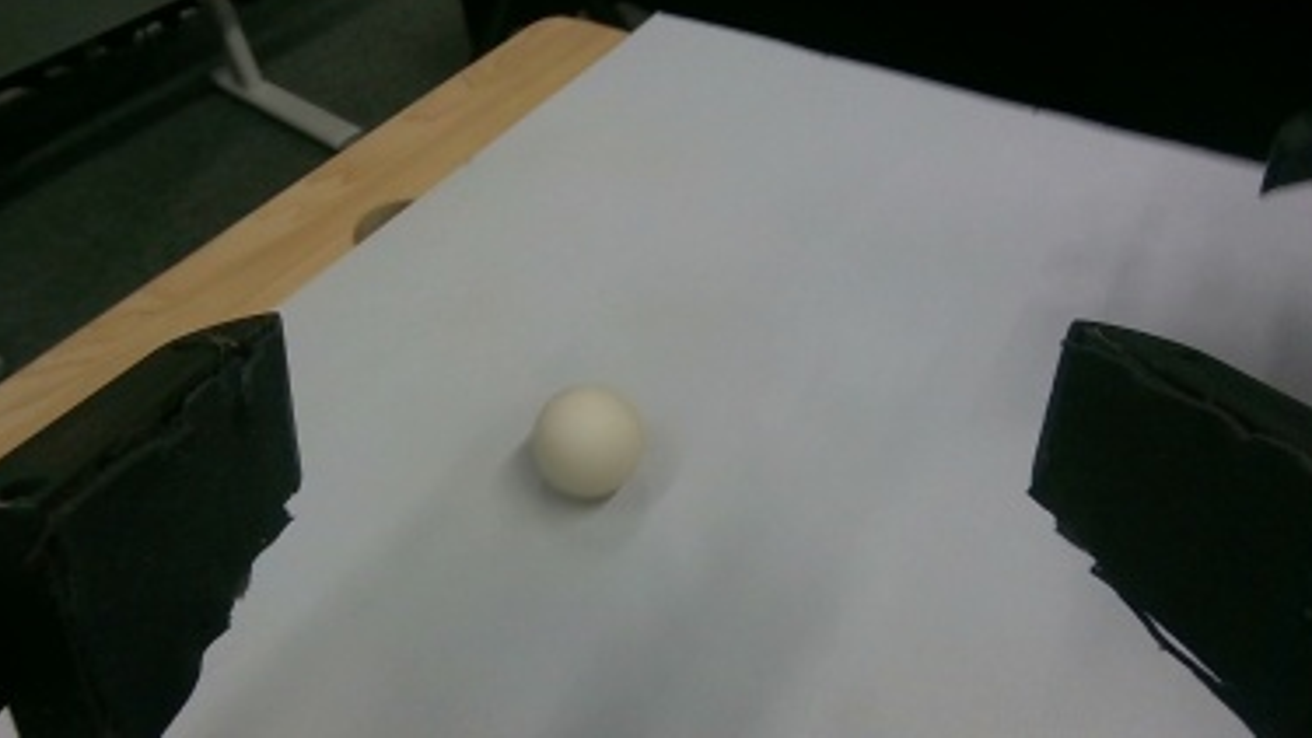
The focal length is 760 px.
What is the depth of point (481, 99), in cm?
50.9
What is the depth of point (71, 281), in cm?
134.1
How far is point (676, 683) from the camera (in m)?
0.235
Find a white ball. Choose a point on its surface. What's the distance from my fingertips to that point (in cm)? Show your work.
Where the fingertips would meet: pixel (659, 369), depth ≈ 11.4 cm
White ball: pixel (586, 431), depth ≈ 25.8 cm
Forward = object depth - fingertip depth = 25.8 - 11.4 = 14.4 cm
Right of the fingertips ≈ -1.3 cm
Down from the fingertips ≈ 3.1 cm
Total distance = √(forward² + right² + down²) = √(14.4² + (-1.3)² + 3.1²) = 14.8 cm
